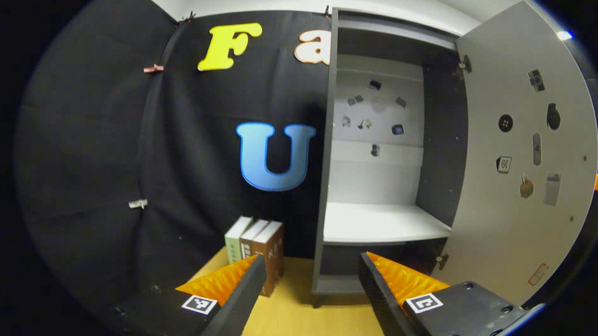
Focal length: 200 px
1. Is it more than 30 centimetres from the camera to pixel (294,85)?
yes
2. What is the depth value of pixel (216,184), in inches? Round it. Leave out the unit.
31
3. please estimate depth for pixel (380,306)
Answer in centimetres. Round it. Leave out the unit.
8
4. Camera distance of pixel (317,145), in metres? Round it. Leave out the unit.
0.80
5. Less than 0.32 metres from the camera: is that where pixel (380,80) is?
no
